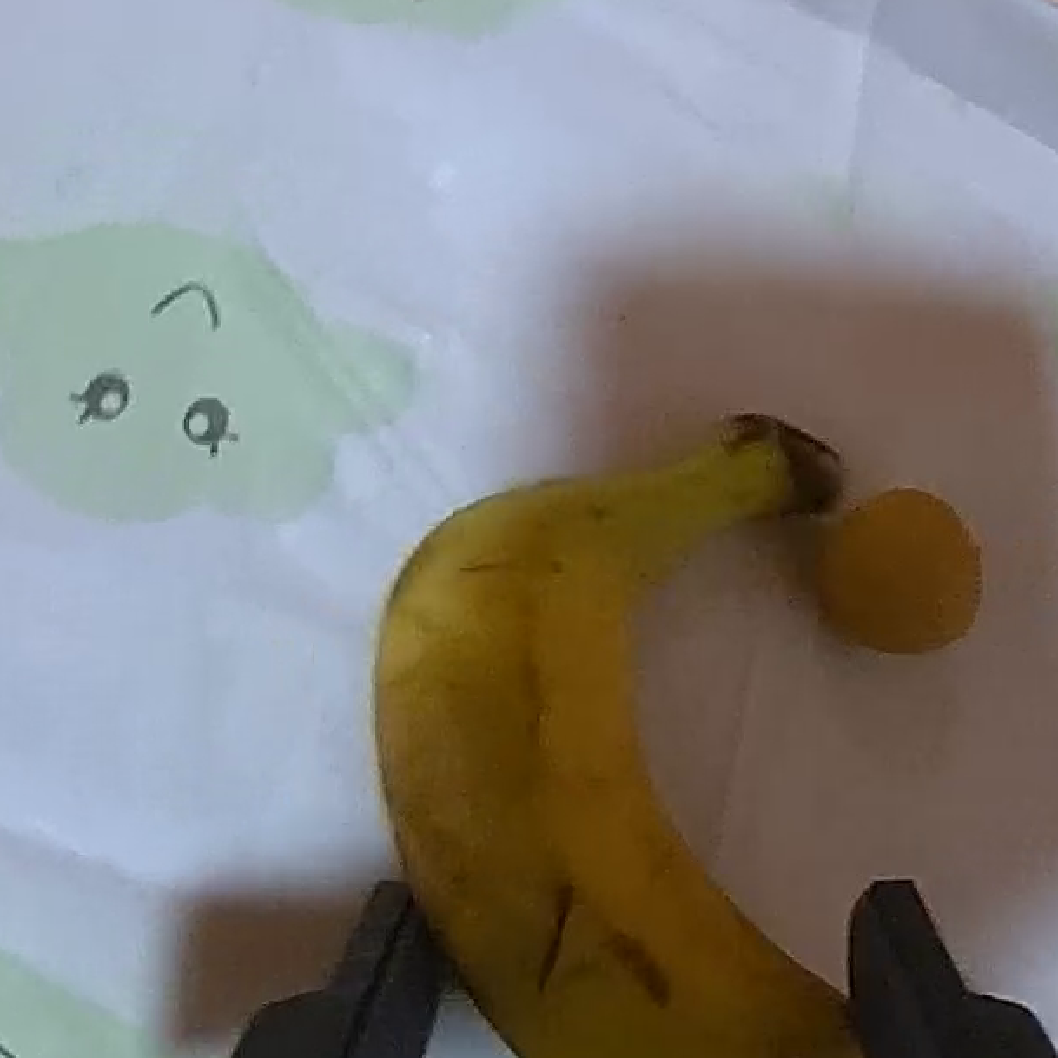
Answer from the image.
[INFO] grip width for the small round tan fruit: 2.7 centimeters
[INFO] which nearer the yellow banana vs the small round tan fruit: the yellow banana
[INFO] distance between the yellow banana at x=577, y=838 and the small round tan fruit at x=902, y=568: 6.7 centimeters
